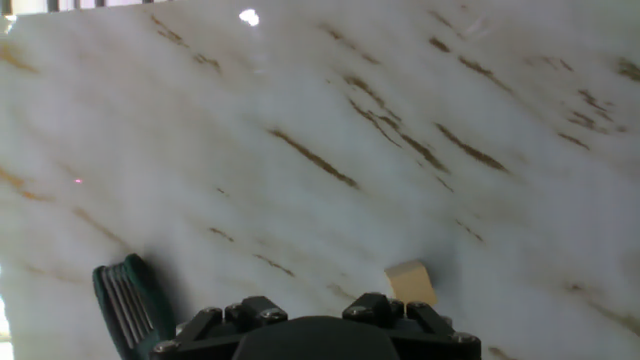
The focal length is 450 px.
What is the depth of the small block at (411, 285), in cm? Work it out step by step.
Physical span ≈ 3.0 cm
Edges: (394, 292), (429, 279)
Apparent span = √((429 - 394)² + (292 - 279)²) = 37 px
Distance = focal length × physical span / apparent span = 450 × 3.0 / 37 = 36.5 cm
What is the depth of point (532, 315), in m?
0.385
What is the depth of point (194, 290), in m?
0.381
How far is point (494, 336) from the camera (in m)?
0.385
